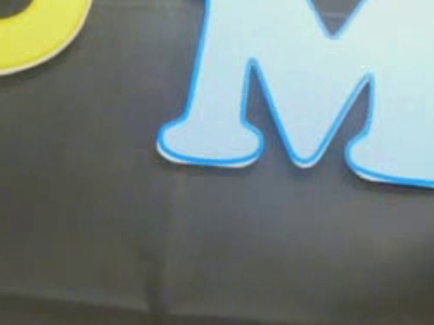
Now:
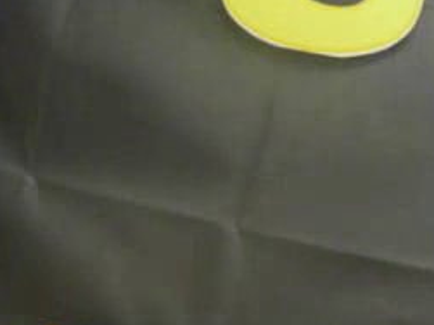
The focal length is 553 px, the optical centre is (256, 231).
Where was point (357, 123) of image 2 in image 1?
[11, 145]
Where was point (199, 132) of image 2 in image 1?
out of view
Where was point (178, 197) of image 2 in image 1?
out of view
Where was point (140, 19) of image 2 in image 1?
out of view
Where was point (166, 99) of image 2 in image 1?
out of view
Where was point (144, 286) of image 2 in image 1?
out of view
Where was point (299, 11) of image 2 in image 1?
out of view
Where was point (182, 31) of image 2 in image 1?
out of view
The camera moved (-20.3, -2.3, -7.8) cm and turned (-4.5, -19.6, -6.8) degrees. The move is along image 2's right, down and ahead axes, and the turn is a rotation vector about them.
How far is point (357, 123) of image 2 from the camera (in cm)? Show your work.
Match in image 1: (11, 145)
Lens distortion: too large to triangulate
Depth ≈ 77.6 cm
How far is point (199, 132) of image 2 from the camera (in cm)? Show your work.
Match in image 1: out of view, so can't triangulate
Depth ≈ 80.9 cm
